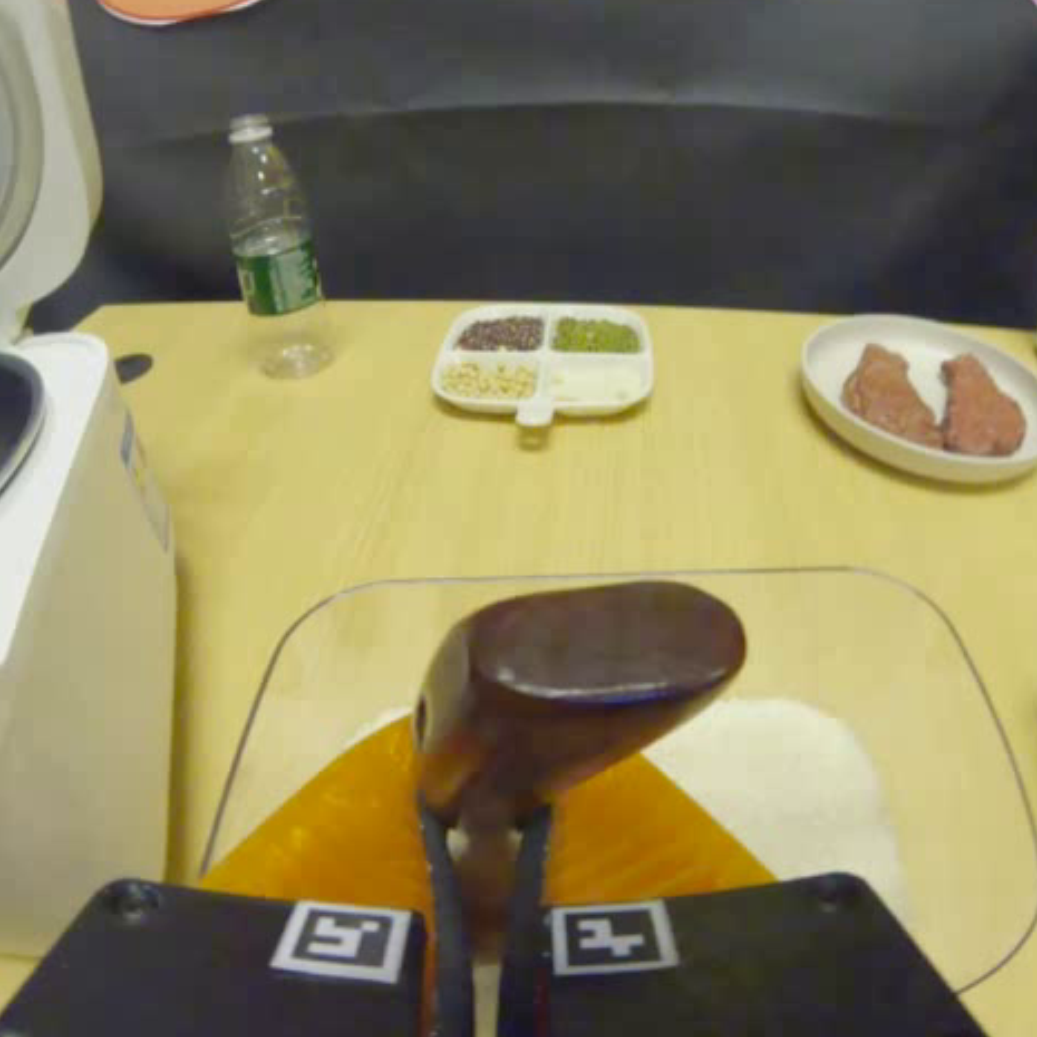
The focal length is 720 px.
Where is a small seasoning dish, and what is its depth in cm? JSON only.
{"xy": [536, 362], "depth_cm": 54.4}
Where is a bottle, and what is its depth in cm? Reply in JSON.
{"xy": [268, 221], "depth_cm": 49.8}
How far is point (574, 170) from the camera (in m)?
0.684
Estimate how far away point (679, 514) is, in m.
0.401
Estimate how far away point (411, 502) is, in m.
0.432
